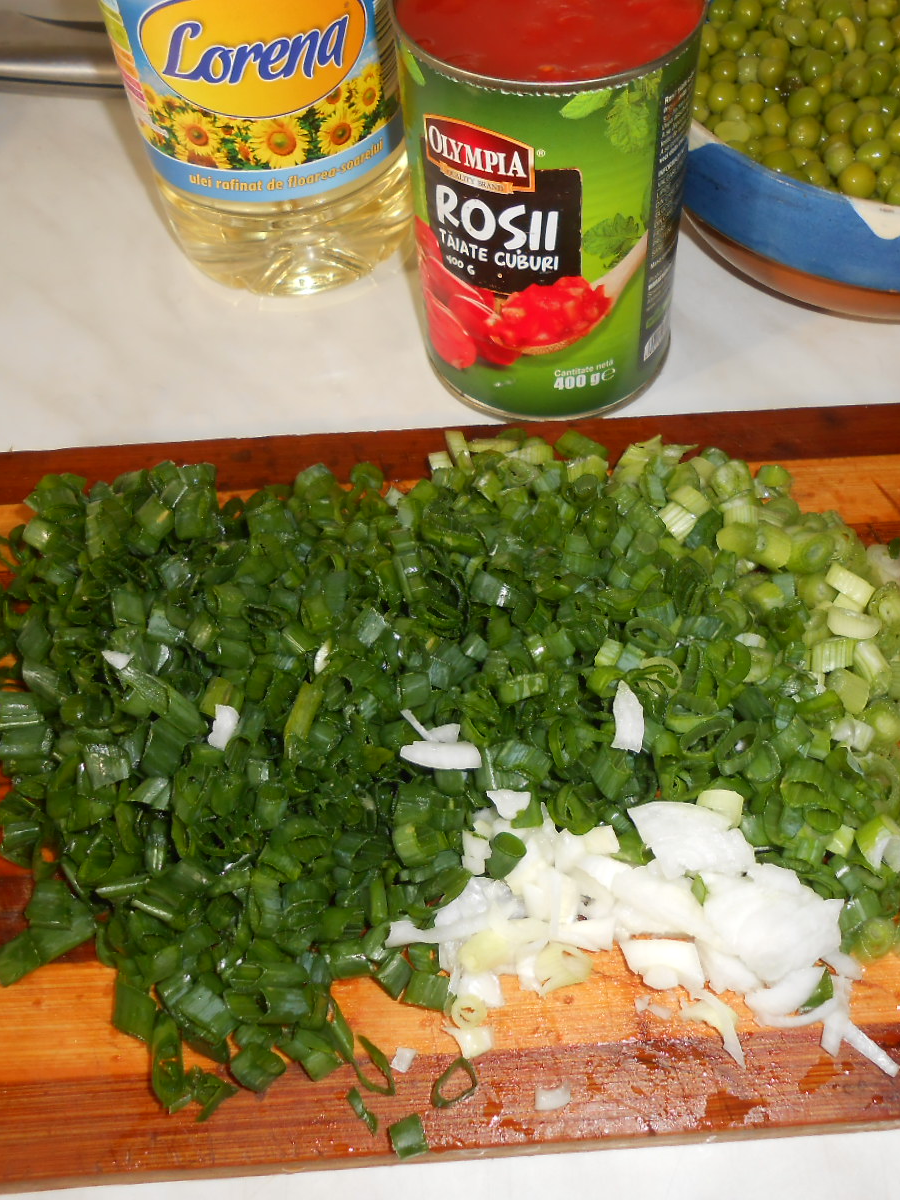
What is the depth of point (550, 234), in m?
0.289
